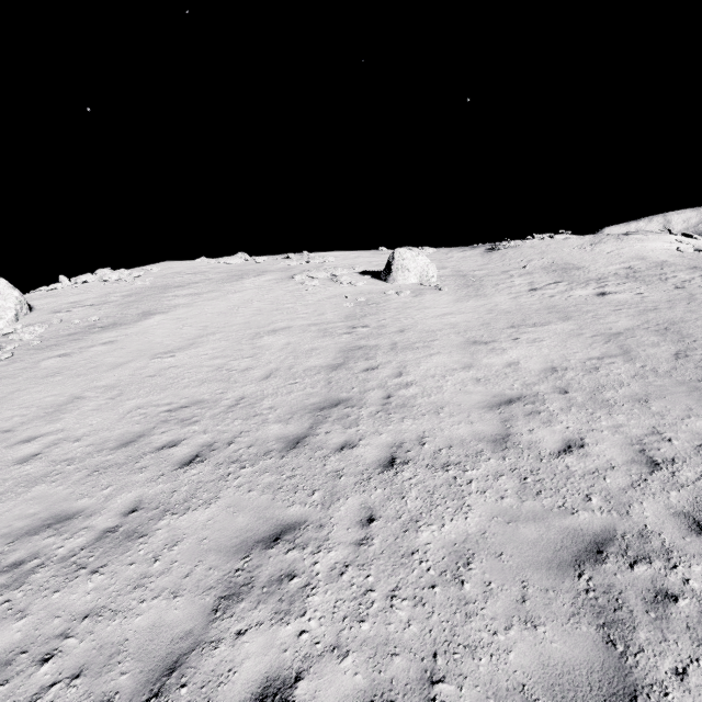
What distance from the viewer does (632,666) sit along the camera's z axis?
121 inches

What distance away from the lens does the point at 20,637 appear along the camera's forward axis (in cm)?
413

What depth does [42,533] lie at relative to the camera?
5773 mm

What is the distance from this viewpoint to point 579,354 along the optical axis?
1016 cm

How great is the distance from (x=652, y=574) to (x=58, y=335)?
21994 mm

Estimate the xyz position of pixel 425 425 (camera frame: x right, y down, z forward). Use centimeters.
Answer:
(159, 159, 755)

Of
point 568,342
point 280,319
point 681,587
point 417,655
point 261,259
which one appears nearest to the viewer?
point 417,655

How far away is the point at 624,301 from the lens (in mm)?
14984

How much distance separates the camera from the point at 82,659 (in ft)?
12.4

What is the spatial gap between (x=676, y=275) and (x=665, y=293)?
5.13 meters

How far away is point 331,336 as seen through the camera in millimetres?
14188

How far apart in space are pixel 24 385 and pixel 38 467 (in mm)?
6423

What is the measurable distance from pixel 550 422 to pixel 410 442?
2836mm

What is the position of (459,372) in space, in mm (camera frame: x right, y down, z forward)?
(3088, 611, 10031)

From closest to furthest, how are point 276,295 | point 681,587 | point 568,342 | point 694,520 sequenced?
point 681,587
point 694,520
point 568,342
point 276,295

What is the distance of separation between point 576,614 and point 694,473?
335cm

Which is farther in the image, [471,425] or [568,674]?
[471,425]

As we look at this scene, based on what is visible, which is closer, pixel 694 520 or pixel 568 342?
pixel 694 520

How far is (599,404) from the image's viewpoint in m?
7.49

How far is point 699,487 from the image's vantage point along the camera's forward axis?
491cm

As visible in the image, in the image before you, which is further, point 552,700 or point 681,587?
point 681,587

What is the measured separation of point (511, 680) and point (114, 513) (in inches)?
244

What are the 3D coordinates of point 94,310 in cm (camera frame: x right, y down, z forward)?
(-1474, -230, 2020)
